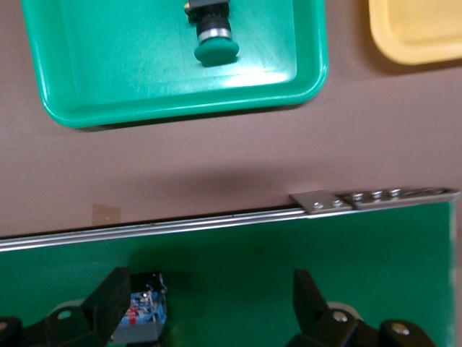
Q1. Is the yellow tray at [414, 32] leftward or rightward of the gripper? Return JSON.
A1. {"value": "right"}

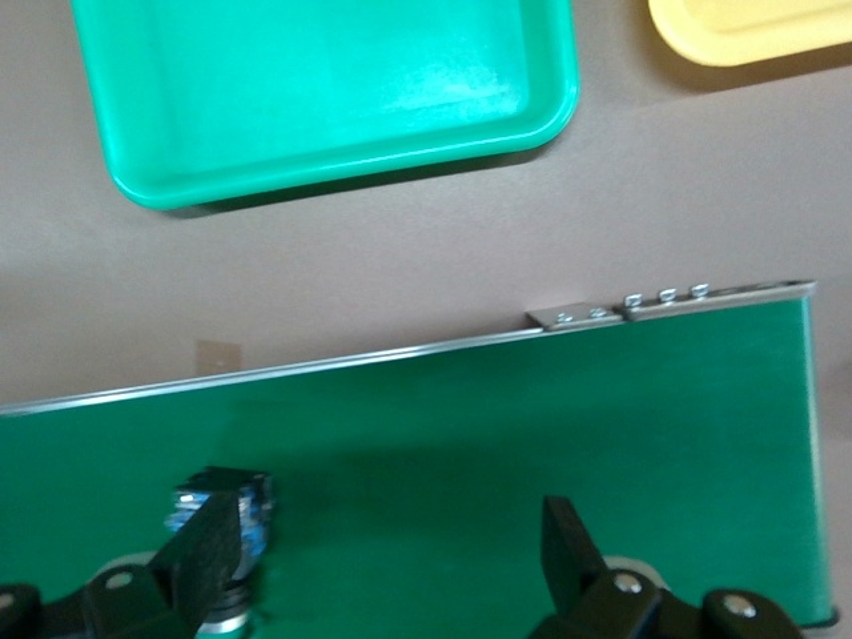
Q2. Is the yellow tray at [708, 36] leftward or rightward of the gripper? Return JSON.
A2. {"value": "right"}

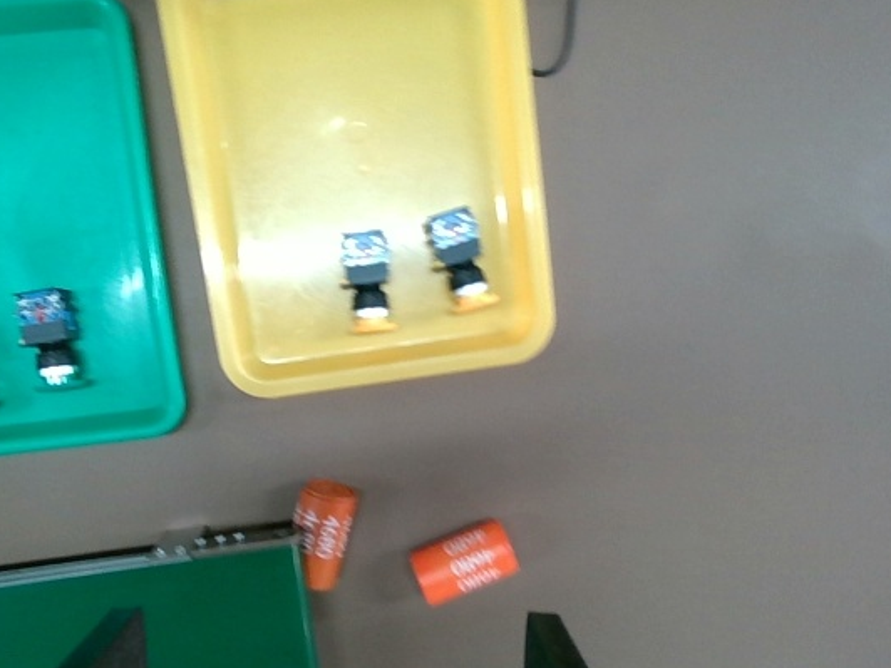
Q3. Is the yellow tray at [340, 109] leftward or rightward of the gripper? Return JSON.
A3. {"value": "left"}

